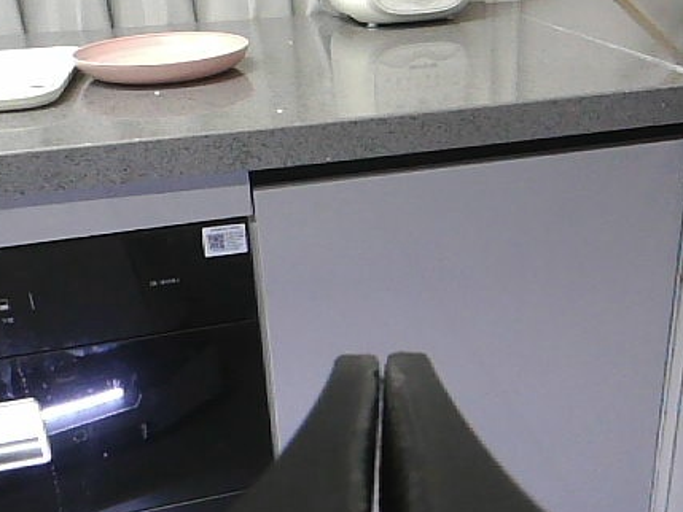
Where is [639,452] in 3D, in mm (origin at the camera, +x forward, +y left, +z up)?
(982, -370, -244)

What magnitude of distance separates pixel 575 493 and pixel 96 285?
2.060ft

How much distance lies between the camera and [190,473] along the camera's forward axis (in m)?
0.892

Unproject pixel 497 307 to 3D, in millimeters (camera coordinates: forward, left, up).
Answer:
(846, -168, -56)

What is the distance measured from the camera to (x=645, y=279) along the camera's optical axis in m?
0.867

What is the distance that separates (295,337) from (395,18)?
21.04 inches

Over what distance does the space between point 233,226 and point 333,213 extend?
97 mm

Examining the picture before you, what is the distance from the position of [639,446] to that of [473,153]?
18.13 inches

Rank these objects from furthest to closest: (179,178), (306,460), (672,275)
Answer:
(672,275) > (179,178) > (306,460)

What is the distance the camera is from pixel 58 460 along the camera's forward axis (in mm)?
848

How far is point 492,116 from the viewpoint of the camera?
28.94 inches

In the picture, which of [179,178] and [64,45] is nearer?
[179,178]

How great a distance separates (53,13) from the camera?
1228 mm

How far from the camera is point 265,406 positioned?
2.815 ft

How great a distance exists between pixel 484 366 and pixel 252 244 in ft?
0.977

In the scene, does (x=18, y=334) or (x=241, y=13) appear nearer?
(x=18, y=334)

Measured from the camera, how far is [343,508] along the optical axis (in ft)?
0.254

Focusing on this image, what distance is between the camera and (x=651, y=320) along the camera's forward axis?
0.895m

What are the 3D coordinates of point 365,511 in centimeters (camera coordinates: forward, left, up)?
(7.9, -0.2, -2.5)

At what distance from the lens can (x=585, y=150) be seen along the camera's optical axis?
784 mm

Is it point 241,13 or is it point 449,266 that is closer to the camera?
point 449,266

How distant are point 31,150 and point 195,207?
0.148 m

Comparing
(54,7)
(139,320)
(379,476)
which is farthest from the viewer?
(54,7)
